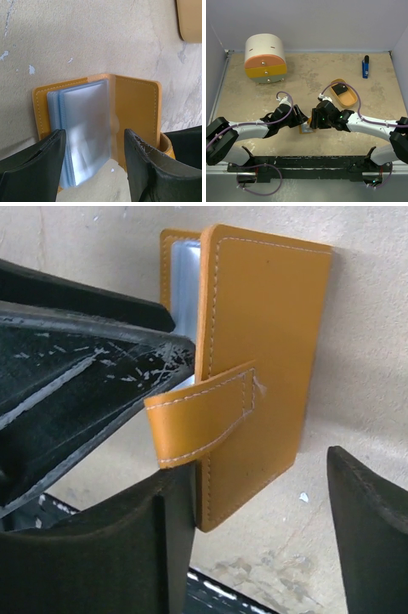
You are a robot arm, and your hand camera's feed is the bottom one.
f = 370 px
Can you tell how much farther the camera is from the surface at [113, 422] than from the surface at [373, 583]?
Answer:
5.2 cm
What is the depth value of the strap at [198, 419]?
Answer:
11.1 cm
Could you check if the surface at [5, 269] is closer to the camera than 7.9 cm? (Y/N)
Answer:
N
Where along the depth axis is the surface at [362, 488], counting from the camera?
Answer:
9.2 cm
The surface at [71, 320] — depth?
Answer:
11.7 cm
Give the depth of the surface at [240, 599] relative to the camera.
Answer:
25.3 cm
